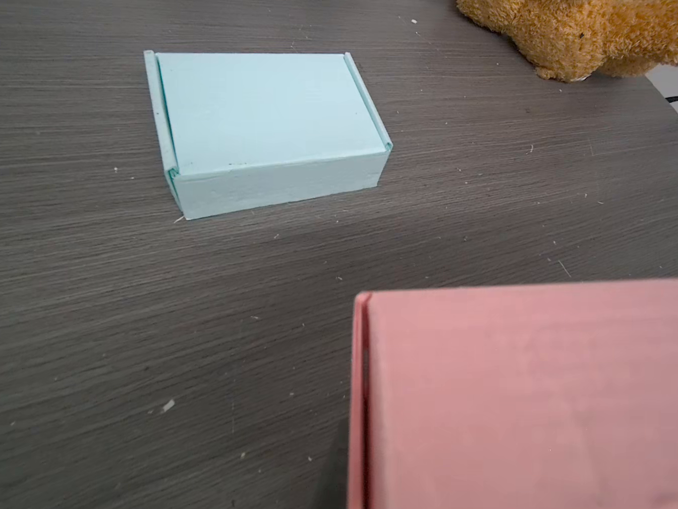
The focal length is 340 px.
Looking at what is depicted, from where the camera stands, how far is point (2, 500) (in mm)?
167

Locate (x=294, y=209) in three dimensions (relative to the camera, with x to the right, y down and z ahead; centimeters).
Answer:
(-3.2, -3.3, 26.1)

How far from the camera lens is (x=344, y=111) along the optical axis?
258 millimetres

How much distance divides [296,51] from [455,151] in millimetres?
185

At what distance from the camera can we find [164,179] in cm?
25.0

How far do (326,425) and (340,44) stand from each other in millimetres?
344

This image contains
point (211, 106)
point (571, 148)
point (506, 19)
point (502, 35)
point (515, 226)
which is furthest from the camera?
point (502, 35)

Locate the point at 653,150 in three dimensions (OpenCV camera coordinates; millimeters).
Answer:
(407, -126, 403)

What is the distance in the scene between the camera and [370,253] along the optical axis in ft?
0.84

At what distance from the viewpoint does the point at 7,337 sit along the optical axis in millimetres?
194

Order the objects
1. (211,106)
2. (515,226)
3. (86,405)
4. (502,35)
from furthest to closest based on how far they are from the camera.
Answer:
(502,35), (515,226), (211,106), (86,405)

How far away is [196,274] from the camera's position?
0.23 m

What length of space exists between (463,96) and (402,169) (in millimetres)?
142

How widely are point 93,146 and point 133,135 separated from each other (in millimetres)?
26

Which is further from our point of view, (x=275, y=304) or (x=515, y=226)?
(x=515, y=226)

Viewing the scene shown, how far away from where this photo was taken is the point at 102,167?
24.6cm

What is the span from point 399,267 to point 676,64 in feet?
1.30

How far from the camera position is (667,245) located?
32.9 cm

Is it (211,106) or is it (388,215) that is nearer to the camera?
(211,106)

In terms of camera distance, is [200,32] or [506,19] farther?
[506,19]

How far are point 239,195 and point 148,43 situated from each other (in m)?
0.18

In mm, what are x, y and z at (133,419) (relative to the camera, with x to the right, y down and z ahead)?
(-106, 80, 188)

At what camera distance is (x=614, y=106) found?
0.43 meters
